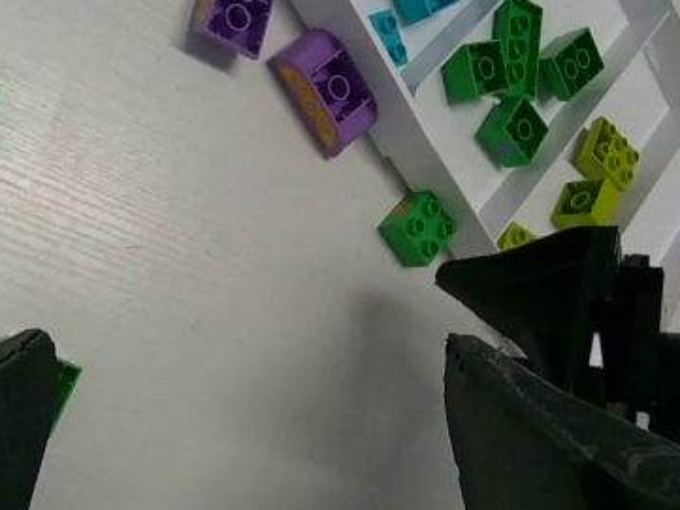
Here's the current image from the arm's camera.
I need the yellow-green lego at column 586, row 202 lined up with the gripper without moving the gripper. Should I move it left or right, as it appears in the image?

left

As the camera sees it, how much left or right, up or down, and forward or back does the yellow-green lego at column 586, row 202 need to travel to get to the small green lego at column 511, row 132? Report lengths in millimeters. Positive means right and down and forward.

[-61, -40, -33]

